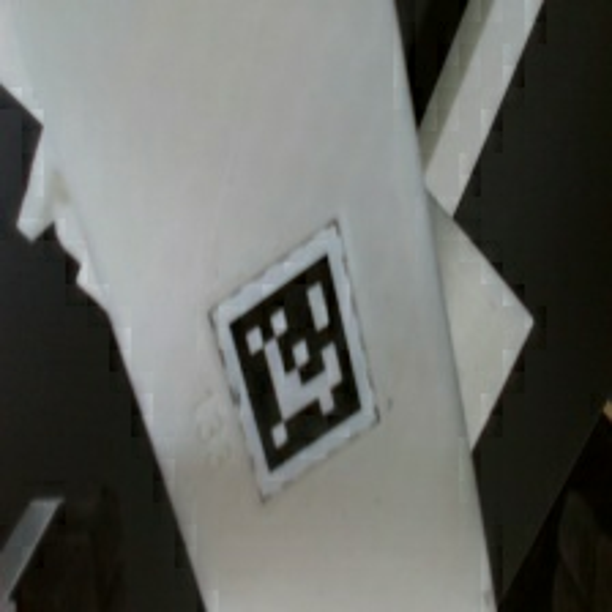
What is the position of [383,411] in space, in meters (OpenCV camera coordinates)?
(0.014, 0.012, 0.083)

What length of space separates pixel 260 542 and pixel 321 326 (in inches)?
1.10

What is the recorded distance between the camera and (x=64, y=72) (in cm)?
6.7

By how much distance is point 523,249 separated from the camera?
0.26m

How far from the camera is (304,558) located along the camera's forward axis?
3.45 inches

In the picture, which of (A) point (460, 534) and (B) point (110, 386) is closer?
(A) point (460, 534)

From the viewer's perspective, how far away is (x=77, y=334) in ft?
0.81

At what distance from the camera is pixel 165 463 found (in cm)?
8.1

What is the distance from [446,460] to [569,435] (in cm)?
25.2

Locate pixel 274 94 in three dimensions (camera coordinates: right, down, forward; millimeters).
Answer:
(-6, -19, 71)

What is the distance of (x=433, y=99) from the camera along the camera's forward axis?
0.766 feet

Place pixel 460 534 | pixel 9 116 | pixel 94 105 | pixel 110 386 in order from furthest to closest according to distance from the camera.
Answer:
pixel 110 386 > pixel 9 116 > pixel 460 534 > pixel 94 105

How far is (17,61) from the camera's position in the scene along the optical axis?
19.2 centimetres

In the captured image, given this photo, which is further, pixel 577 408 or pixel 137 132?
pixel 577 408

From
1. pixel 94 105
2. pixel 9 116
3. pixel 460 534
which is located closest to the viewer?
pixel 94 105

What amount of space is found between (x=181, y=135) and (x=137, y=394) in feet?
0.09

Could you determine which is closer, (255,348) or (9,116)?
(255,348)

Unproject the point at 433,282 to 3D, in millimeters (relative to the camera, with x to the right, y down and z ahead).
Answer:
(23, -2, 79)

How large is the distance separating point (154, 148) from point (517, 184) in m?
0.23

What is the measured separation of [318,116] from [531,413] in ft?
0.86

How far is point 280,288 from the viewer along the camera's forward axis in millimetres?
77

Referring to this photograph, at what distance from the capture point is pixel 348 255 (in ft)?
0.25

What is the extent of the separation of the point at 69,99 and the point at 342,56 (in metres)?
0.04
